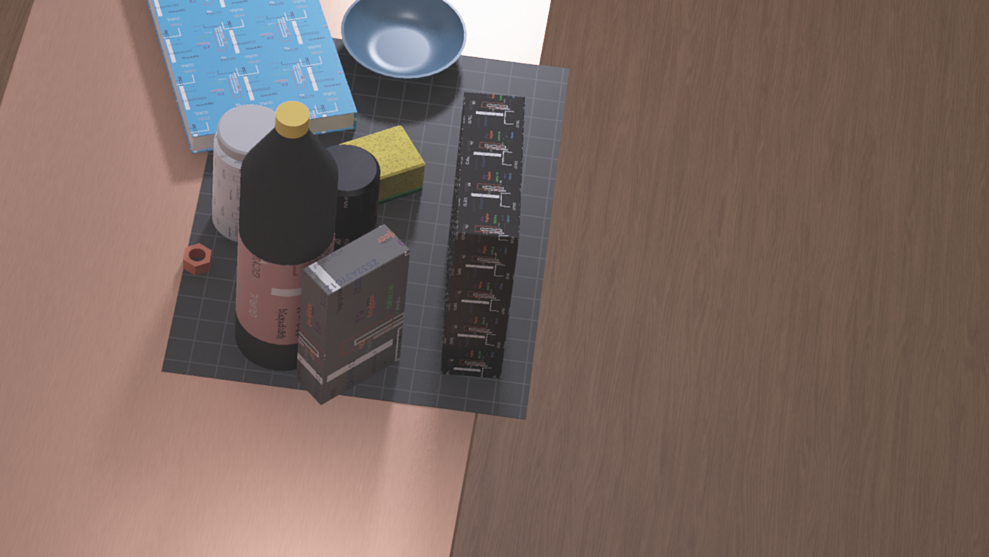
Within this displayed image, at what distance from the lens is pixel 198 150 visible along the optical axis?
11.038 feet

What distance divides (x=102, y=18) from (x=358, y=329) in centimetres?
54.0

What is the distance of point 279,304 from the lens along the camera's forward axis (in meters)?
3.12

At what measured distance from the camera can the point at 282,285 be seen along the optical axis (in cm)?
310.2

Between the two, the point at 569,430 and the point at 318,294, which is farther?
the point at 569,430

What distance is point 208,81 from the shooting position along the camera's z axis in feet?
11.13

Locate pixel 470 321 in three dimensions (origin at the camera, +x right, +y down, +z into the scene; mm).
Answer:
(-22, 40, 3148)

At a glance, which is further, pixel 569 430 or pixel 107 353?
pixel 569 430

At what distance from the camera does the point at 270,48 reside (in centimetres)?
342.8

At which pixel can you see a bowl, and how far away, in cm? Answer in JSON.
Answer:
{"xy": [404, 37], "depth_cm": 348.2}

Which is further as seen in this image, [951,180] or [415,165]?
[951,180]

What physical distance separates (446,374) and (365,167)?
0.21m

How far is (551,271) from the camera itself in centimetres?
421.7

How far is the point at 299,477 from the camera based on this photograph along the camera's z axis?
312.3 cm

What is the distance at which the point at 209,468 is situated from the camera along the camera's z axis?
3.12 m

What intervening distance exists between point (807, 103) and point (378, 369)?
4.504 feet

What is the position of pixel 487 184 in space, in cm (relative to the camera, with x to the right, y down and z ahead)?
(-0.7, -8.6, 309.3)

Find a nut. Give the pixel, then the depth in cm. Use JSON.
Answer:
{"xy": [199, 253], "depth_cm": 327.4}

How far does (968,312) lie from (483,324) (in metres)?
1.23
